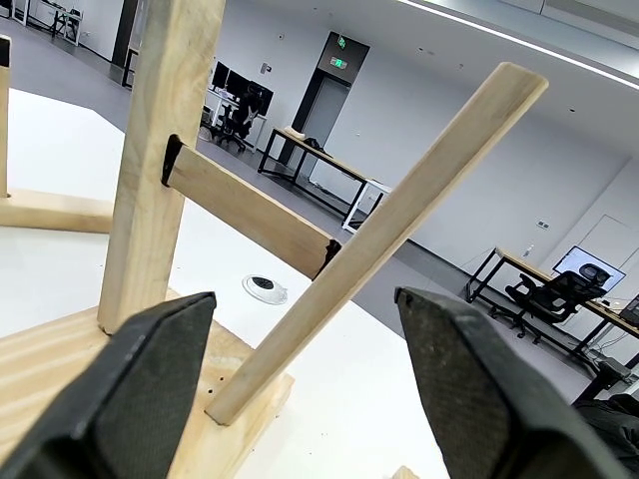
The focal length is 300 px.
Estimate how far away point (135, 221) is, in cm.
17.7
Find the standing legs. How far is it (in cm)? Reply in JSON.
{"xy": [165, 151], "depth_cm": 17.1}
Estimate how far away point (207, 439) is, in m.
0.172
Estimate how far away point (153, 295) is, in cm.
21.1
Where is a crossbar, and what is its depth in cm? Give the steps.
Pixel: (251, 209)
Edge pixels: (175, 162), (322, 258)
Size in pixels = √((322 − 175)² + (258 − 162)²) = 176 px
True size ≈ 9.9 cm
Distance from the camera = focal length × true size / size in pixels = 300 × 9.9 / 176 = 16.9 cm
